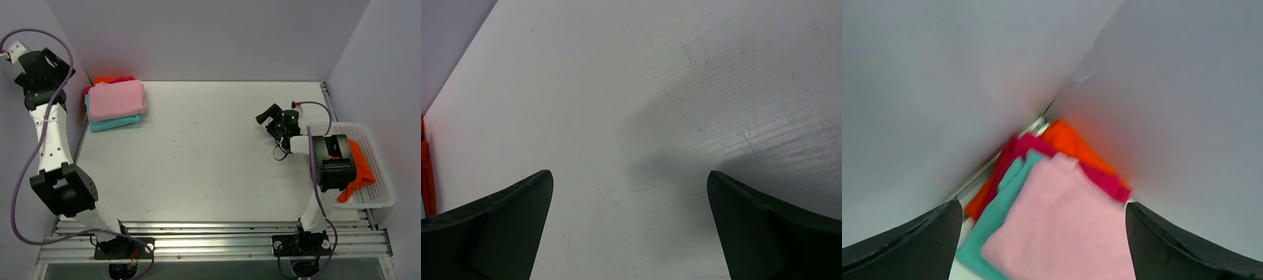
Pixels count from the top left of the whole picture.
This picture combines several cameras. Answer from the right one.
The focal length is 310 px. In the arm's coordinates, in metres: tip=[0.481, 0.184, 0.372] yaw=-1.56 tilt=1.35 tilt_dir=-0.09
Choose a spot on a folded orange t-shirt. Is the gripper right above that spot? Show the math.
Folded orange t-shirt: at (1072, 138)
Spot straight below the gripper: (960, 275)
Error right in the image ≈ 0.142 m
Error up in the image ≈ 0.219 m
Image right, in the arm's axes = (cos(yaw), sin(yaw)) = (cos(-1.56), sin(-1.56)) = (0.011, -1.000)
Image up, in the arm's axes = (-sin(yaw), cos(yaw)) = (1.000, 0.011)
Move = error right × image right + error up × image up = 0.142 × (0.011, -1.000) + 0.219 × (1.000, 0.011) = (0.221, -0.140) m
Target = tip + move = (0.481, 0.184) + (0.221, -0.140) = (0.702, 0.044) m
Distance to move = √(0.221² + (-0.140)²) = 0.262 m
Lined up (within 0.02 m)? 0.262 ≥ 0.02, so no
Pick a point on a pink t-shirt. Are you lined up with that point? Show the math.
Pink t-shirt: at (1069, 250)
Spot straight below the gripper: (960, 275)
Error right in the image ≈ 0.111 m
Error up in the image ≈ 0.024 m
Image right, in the arm's axes = (cos(yaw), sin(yaw)) = (cos(-1.56), sin(-1.56)) = (0.011, -1.000)
Image up, in the arm's axes = (-sin(yaw), cos(yaw)) = (1.000, 0.011)
Move = error right × image right + error up × image up = 0.111 × (0.011, -1.000) + 0.024 × (1.000, 0.011) = (0.025, -0.111) m
Target = tip + move = (0.481, 0.184) + (0.025, -0.111) = (0.506, 0.073) m
Distance to move = √(0.025² + (-0.111)²) = 0.114 m
Lined up (within 0.02 m)? 0.114 ≥ 0.02, so no
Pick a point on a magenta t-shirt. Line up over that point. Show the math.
Magenta t-shirt: at (1025, 148)
Spot straight below the gripper: (960, 275)
Error right in the image ≈ 0.053 m
Error up in the image ≈ 0.163 m
Image right, in the arm's axes = (cos(yaw), sin(yaw)) = (cos(-1.56), sin(-1.56)) = (0.011, -1.000)
Image up, in the arm's axes = (-sin(yaw), cos(yaw)) = (1.000, 0.011)
Move = error right × image right + error up × image up = 0.053 × (0.011, -1.000) + 0.163 × (1.000, 0.011) = (0.164, -0.051) m
Target = tip + move = (0.481, 0.184) + (0.164, -0.051) = (0.645, 0.133) m
Distance to move = √(0.164² + (-0.051)²) = 0.172 m
Lined up to begin with (within 0.02 m)? 0.172 ≥ 0.02, so no
